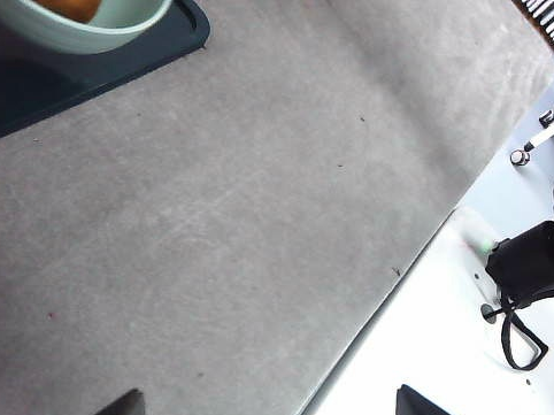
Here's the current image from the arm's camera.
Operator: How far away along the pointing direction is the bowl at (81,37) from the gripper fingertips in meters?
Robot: 0.197 m.
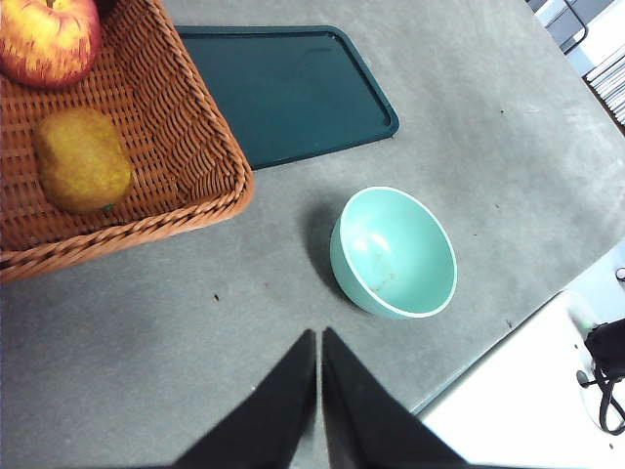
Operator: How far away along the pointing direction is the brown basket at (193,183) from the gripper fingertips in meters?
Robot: 0.231 m.
